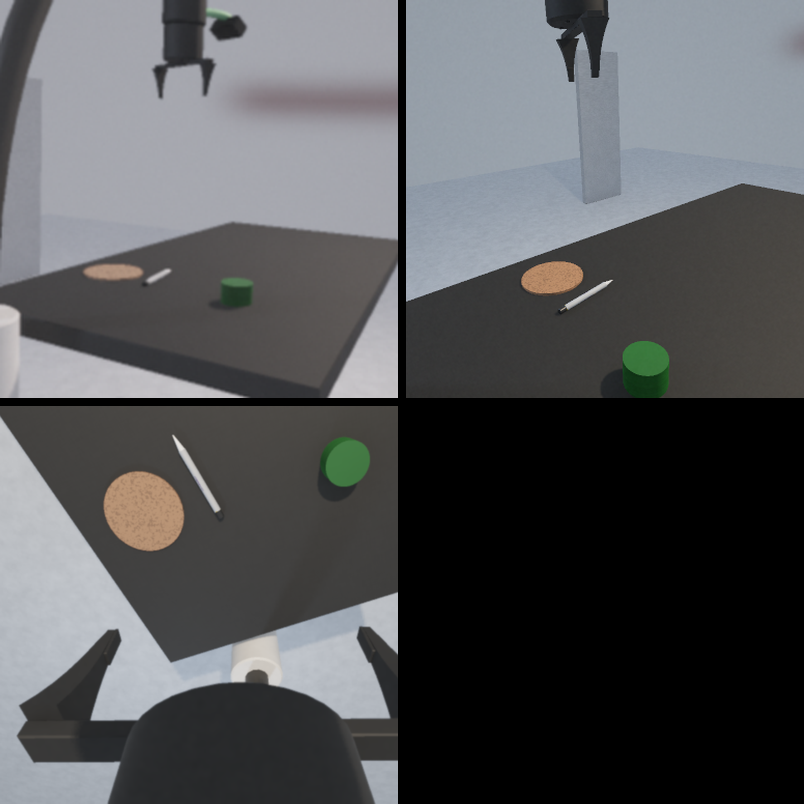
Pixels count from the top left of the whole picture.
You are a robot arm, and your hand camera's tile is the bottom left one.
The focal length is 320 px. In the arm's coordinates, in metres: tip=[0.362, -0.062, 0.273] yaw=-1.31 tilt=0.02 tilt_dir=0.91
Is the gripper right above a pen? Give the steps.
Pen: pixel (199, 479)
Spot straight below the gripper: (239, 479)
Error right in the picture ≈ -0.049 m
Error up in the picture ≈ 0.003 m
Picture right, in the arm's axes = (cos(yaw), sin(yaw)) = (cos(-1.31), sin(-1.31)) = (0.258, -0.966)
Picture up, in the arm's axes = (-sin(yaw), cos(yaw)) = (0.966, 0.258)
Move = error right * picture right + error up * picture up = -0.049 * (0.258, -0.966) + 0.003 * (0.966, 0.258) = (-0.010, 0.048) m
New position = tip + move = (0.362, -0.062) + (-0.010, 0.048) = (0.352, -0.014) m
Length of the move = sqrt((-0.010)^2 + 0.048^2) = 0.049 m
Lined up (within 0.02 m)? 0.049 >= 0.02, so no
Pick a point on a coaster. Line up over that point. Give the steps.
Coaster: pixel (143, 511)
Spot straight below the gripper: (239, 479)
Error right in the picture ≈ -0.124 m
Error up in the picture ≈ -0.035 m
Picture right, in the arm's axes = (cos(yaw), sin(yaw)) = (cos(-1.31), sin(-1.31)) = (0.258, -0.966)
Picture up, in the arm's axes = (-sin(yaw), cos(yaw)) = (0.966, 0.258)
Move = error right * picture right + error up * picture up = -0.124 * (0.258, -0.966) + (-0.035) * (0.966, 0.258) = (-0.066, 0.111) m
New position = tip + move = (0.362, -0.062) + (-0.066, 0.111) = (0.296, 0.049) m
Length of the move = sqrt((-0.066)^2 + 0.111^2) = 0.129 m
Lined up before moving (within 0.02 m)? 0.129 >= 0.02, so no
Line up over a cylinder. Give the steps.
Cylinder: pixel (345, 462)
Spot straight below the gripper: (239, 479)
Error right in the picture ≈ 0.118 m
Error up in the picture ≈ 0.022 m
Picture right, in the arm's axes = (cos(yaw), sin(yaw)) = (cos(-1.31), sin(-1.31)) = (0.258, -0.966)
Picture up, in the arm's axes = (-sin(yaw), cos(yaw)) = (0.966, 0.258)
Move = error right * picture right + error up * picture up = 0.118 * (0.258, -0.966) + 0.022 * (0.966, 0.258) = (0.052, -0.108) m
New position = tip + move = (0.362, -0.062) + (0.052, -0.108) = (0.414, -0.170) m
Length of the move = sqrt(0.052^2 + (-0.108)^2) = 0.120 m
Lined up before moving (within 0.02 m)? 0.120 >= 0.02, so no
